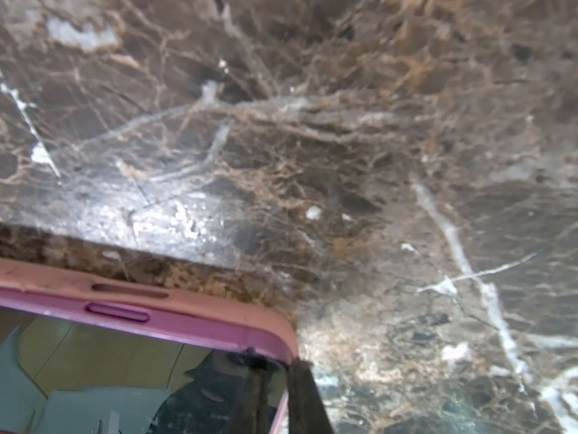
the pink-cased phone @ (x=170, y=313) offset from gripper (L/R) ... 29 mm left
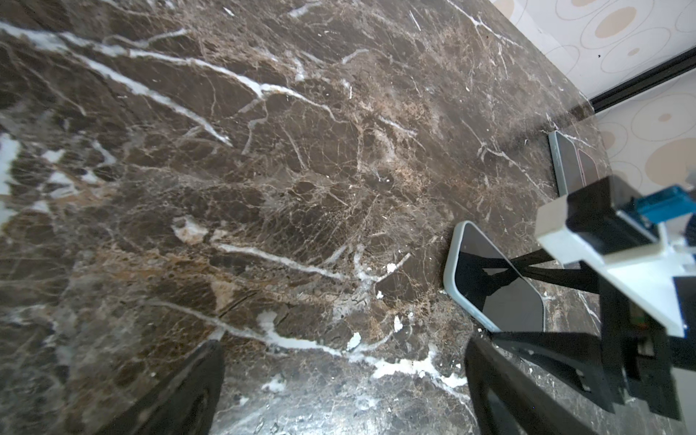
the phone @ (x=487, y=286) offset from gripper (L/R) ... 136 mm right
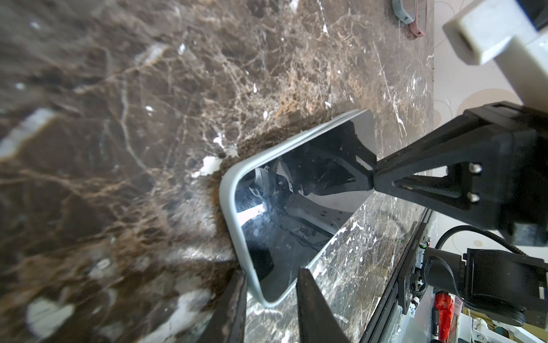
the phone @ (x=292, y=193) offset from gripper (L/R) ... 13 mm right
